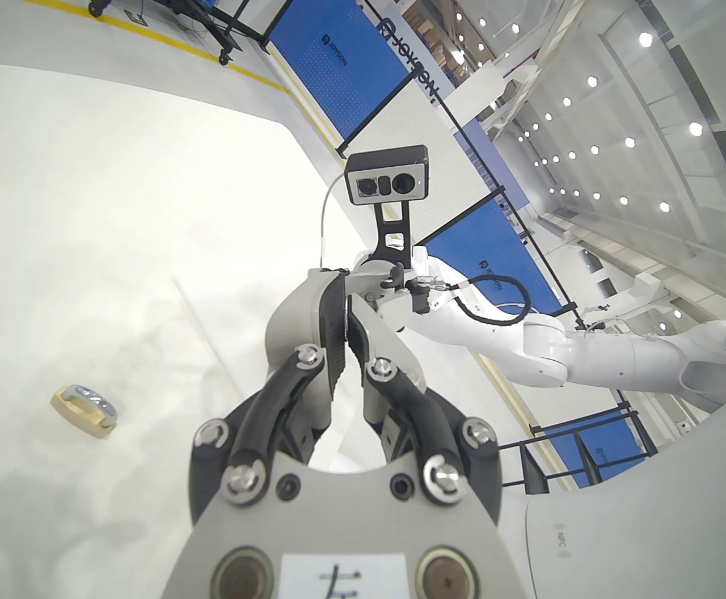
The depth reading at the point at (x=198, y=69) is 5.6 feet.
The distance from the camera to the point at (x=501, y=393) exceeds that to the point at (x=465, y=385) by 2.3 feet.
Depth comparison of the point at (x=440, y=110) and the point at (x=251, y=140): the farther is the point at (x=440, y=110).
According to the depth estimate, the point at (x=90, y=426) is 0.6 feet from the camera.
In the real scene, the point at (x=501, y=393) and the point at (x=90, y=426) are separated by 13.0 feet, point to point.
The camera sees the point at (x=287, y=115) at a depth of 8.2 feet.
